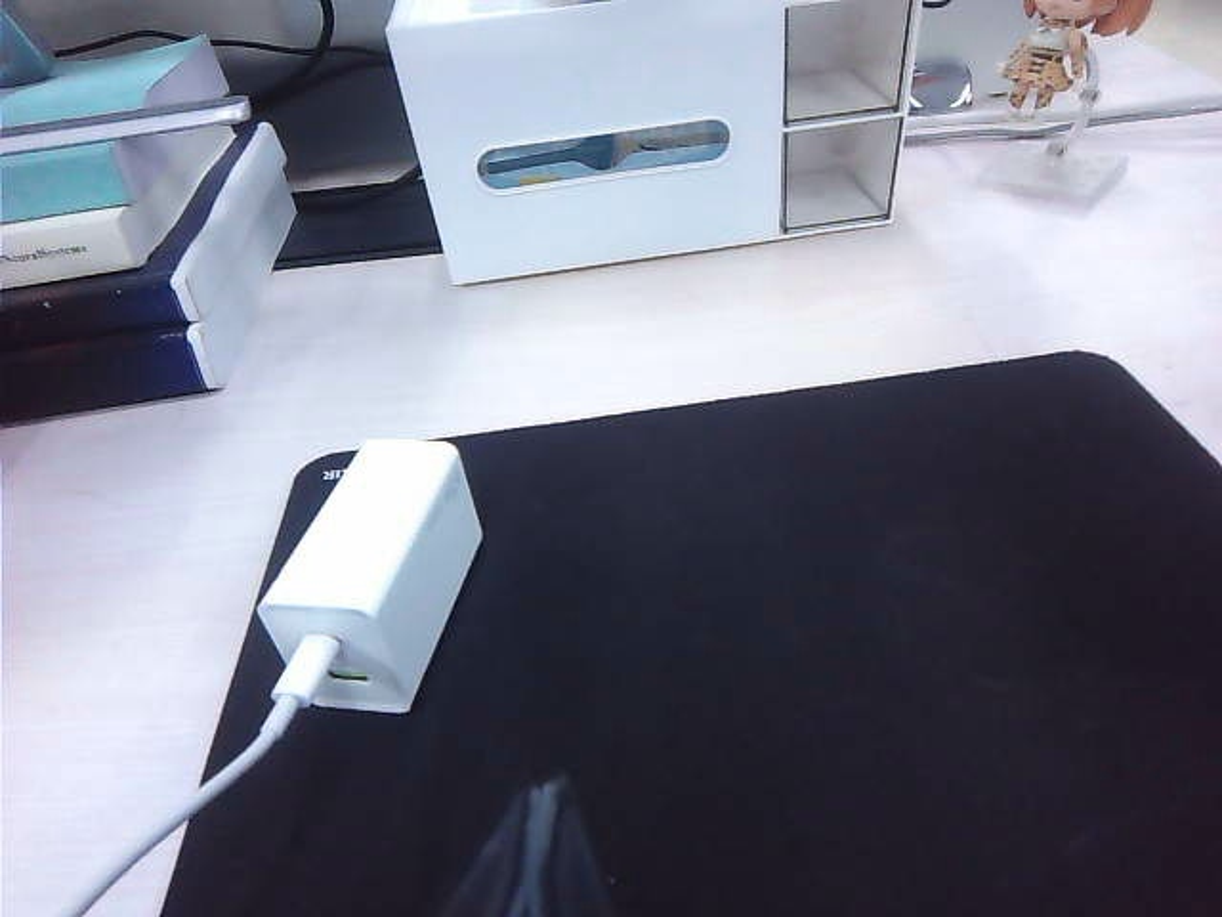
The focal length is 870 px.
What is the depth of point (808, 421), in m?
0.33
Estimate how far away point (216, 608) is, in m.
0.28
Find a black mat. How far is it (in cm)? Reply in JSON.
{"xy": [860, 633], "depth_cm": 24.6}
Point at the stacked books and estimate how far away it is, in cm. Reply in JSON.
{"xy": [115, 251], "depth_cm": 37.5}
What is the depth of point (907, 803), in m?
0.21
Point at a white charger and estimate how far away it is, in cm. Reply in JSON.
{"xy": [373, 575], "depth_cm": 22.8}
